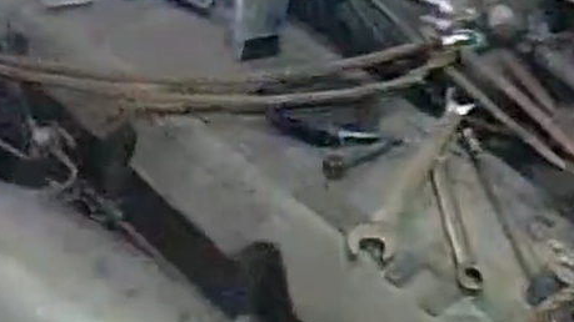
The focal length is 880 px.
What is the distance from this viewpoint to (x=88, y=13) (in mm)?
787

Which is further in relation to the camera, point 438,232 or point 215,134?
point 215,134

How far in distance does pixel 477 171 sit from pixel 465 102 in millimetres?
68

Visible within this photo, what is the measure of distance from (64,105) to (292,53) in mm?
201

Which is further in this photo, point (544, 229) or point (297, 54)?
point (297, 54)

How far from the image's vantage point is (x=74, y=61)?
2.481 ft

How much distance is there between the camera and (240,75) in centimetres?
73.7

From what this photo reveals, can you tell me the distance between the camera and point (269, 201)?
2.093 feet

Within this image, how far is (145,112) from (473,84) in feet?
0.868

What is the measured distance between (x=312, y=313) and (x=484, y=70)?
243 millimetres

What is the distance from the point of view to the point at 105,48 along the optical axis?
76.2 centimetres

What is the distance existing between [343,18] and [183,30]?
0.199m

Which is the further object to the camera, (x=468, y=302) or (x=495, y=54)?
(x=495, y=54)

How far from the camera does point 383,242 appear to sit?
0.599 metres

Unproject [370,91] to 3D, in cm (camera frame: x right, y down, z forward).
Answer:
(6.9, -5.8, 72.9)

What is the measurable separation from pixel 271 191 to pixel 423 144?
0.128 metres

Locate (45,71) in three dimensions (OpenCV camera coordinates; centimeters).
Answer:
(-21.1, -7.8, 75.3)

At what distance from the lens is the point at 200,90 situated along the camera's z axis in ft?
2.390

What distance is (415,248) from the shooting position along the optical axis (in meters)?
0.609

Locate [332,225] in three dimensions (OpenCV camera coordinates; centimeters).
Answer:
(3.1, 4.4, 61.9)

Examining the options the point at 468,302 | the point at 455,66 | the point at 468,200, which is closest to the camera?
the point at 468,302

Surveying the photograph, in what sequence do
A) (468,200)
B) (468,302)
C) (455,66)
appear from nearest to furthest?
(468,302) → (468,200) → (455,66)

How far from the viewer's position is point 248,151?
674 millimetres
